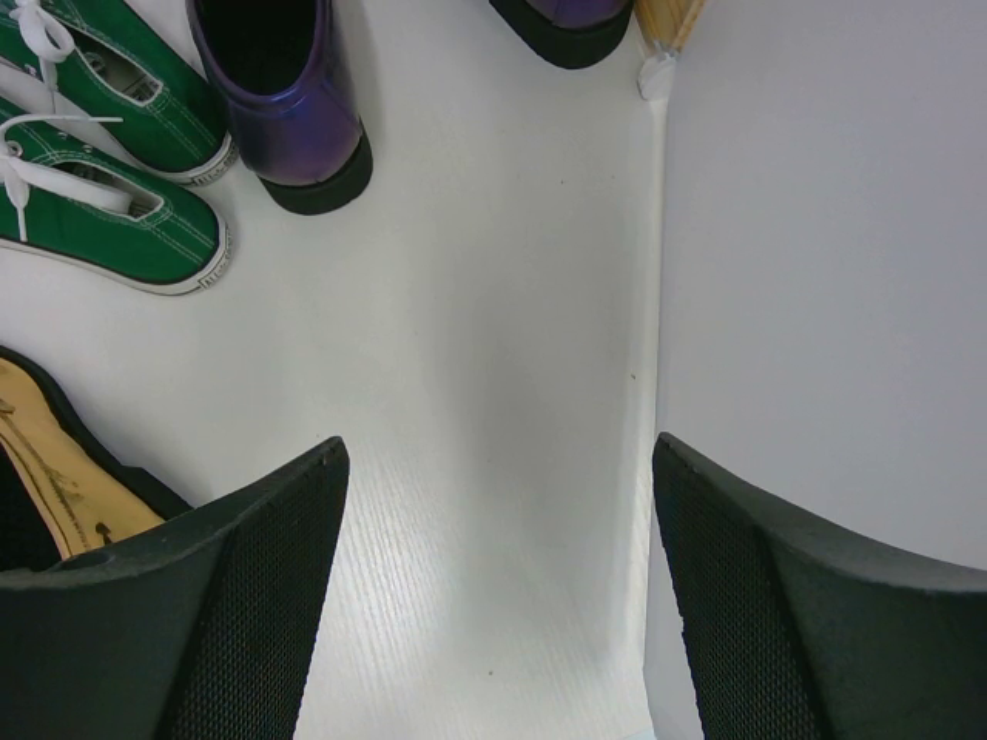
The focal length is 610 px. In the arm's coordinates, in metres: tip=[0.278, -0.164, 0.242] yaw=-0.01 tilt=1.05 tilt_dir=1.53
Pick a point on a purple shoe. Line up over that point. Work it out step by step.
Purple shoe: pixel (286, 93)
Where the gripper would land: (481, 465)
Gap right in the picture ~ -0.099 m
Gap up in the picture ~ 0.178 m
Picture right, in the arm's axes = (cos(yaw), sin(yaw)) = (cos(-0.01), sin(-0.01)) = (1.000, -0.010)
Picture up, in the arm's axes = (-sin(yaw), cos(yaw)) = (0.010, 1.000)
Move = gap right * picture right + gap up * picture up = -0.099 * (1.000, -0.010) + 0.178 * (0.010, 1.000) = (-0.097, 0.179) m
Target = tip + move = (0.278, -0.164) + (-0.097, 0.179) = (0.181, 0.015) m
Distance to move = sqrt((-0.097)**2 + 0.179**2) = 0.204 m
Lined up to begin with (within 0.02 m)? 0.204 >= 0.02, so no
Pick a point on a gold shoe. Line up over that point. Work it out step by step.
Gold shoe: pixel (47, 464)
Where the gripper would land: (481, 465)
Gap right in the picture ~ -0.219 m
Gap up in the picture ~ -0.001 m
Picture right, in the arm's axes = (cos(yaw), sin(yaw)) = (cos(-0.01), sin(-0.01)) = (1.000, -0.010)
Picture up, in the arm's axes = (-sin(yaw), cos(yaw)) = (0.010, 1.000)
Move = gap right * picture right + gap up * picture up = -0.219 * (1.000, -0.010) + (-0.001) * (0.010, 1.000) = (-0.219, 0.001) m
Target = tip + move = (0.278, -0.164) + (-0.219, 0.001) = (0.059, -0.163) m
Distance to move = sqrt((-0.219)**2 + 0.001**2) = 0.219 m
Lined up to begin with (within 0.02 m)? 0.219 >= 0.02, so no
